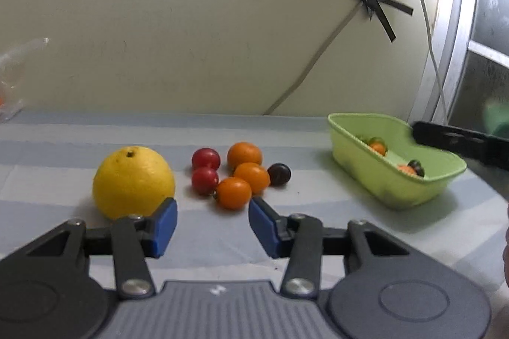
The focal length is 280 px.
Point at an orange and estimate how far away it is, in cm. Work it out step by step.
Position in the image: (255, 175)
Edges: (240, 164), (266, 188)
Size in pixels = √((266 - 240)² + (188 - 164)²) = 35 px
Physical size ≈ 3.5 cm
Depth = focal length × physical size / size in pixels = 280 × 3.5 / 35 = 28.0 cm
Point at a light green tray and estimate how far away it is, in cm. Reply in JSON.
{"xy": [400, 190], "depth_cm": 25.5}
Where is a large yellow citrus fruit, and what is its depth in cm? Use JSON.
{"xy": [133, 180], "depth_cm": 19.9}
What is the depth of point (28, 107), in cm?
40.1
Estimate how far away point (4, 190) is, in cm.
22.0
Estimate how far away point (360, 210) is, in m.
0.27
